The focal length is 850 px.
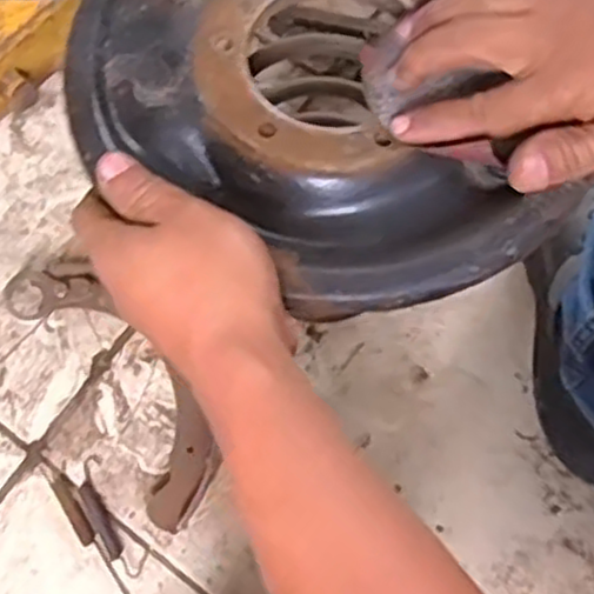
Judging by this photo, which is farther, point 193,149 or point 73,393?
point 73,393

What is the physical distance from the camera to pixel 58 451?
68.0 cm

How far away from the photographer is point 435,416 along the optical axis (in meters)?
0.69

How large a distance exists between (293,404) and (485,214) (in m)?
0.13

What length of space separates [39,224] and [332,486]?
0.50 meters

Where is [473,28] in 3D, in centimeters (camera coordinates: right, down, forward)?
(7.8, -11.9, 37.4)

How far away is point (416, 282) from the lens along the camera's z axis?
0.37 metres

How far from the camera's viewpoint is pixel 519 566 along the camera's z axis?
0.66 m

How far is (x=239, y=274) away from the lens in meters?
0.34

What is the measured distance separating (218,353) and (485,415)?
16.28 inches

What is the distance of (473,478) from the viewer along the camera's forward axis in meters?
0.68

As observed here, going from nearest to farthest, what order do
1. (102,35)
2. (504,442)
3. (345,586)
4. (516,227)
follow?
(345,586)
(516,227)
(102,35)
(504,442)

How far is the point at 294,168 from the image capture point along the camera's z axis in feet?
1.33

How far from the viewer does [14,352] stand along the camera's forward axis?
0.69 m

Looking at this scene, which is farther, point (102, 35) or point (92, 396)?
point (92, 396)

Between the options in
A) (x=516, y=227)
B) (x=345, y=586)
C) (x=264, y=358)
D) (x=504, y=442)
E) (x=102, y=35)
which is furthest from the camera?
(x=504, y=442)

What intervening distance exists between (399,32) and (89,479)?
1.433 ft

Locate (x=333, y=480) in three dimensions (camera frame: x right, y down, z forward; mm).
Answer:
(12, 62, 300)

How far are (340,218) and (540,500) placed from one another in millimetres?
366

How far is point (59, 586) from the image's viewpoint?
65.9 centimetres

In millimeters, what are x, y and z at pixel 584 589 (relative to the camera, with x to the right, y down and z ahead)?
(208, 211, 667)

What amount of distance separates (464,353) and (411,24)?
359 millimetres
